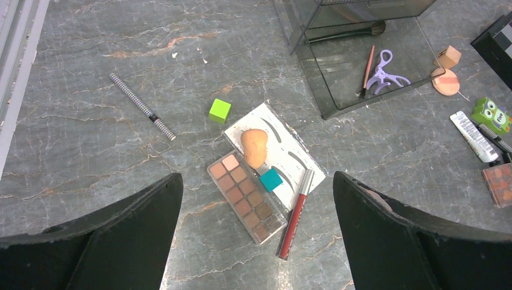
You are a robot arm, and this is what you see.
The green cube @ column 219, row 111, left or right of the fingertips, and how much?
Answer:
5.4 centimeters to the left.
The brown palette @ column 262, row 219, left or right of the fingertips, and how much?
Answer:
0.6 centimeters to the right.
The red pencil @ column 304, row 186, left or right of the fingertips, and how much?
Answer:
6.8 centimeters to the right.
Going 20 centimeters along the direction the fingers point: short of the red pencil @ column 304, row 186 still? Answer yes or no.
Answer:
No.
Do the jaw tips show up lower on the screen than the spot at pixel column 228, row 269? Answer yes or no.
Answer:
No.
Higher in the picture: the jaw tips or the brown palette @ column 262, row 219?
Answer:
The jaw tips.
